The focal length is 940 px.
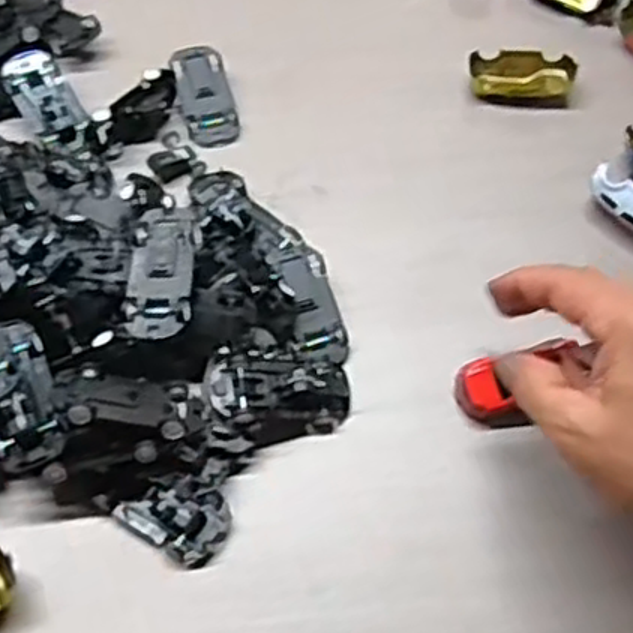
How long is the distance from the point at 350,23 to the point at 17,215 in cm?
25.5

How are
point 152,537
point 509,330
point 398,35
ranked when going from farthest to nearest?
point 398,35 > point 509,330 > point 152,537

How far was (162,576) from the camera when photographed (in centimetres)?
40.4

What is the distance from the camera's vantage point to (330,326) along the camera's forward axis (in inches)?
18.28

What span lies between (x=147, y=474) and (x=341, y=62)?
28.6 cm

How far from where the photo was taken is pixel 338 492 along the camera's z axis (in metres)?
0.42

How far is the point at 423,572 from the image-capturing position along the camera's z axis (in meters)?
0.41

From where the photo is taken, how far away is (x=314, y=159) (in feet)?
1.73

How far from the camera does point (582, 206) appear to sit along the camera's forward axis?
20.07 inches

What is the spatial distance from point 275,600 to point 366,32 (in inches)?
13.95

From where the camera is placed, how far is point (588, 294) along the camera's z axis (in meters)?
0.37

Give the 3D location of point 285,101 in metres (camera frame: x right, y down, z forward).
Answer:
(-0.017, -0.127, 0.550)

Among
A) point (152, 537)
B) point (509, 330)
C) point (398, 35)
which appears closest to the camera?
point (152, 537)

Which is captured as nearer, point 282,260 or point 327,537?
point 327,537

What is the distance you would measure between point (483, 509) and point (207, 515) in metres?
0.12

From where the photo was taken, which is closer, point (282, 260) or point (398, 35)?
point (282, 260)

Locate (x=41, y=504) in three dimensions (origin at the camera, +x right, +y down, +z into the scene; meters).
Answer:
(-0.120, 0.082, 0.427)

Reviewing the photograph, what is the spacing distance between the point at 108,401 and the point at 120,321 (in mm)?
47

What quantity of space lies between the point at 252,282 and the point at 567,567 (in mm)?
194

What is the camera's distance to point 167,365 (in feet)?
1.44

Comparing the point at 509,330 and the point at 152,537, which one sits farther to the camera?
the point at 509,330

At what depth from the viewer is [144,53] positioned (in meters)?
0.56

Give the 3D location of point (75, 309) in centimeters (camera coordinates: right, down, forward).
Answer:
(-10.9, -0.4, 44.1)
